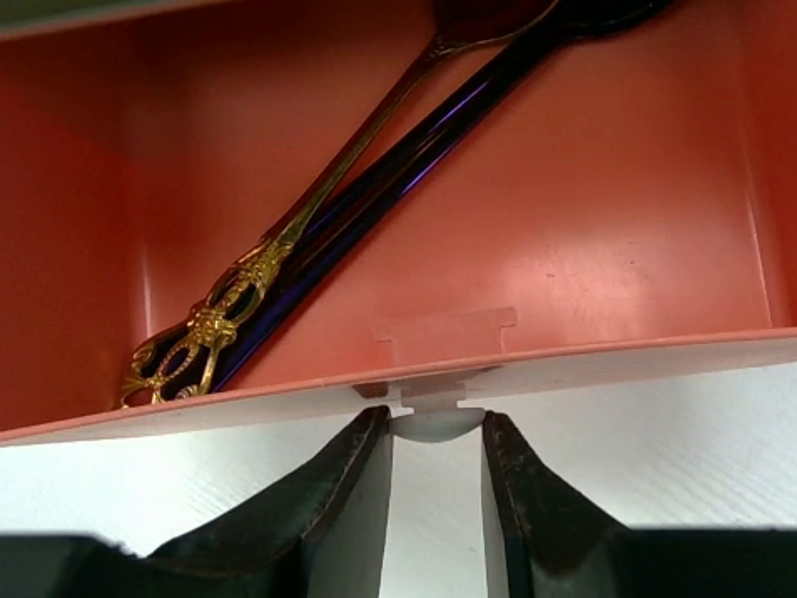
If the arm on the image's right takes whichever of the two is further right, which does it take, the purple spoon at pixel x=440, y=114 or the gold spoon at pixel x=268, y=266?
the purple spoon

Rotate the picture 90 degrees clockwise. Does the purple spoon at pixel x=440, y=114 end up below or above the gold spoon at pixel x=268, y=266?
below

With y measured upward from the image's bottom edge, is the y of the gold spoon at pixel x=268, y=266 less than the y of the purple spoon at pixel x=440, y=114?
yes

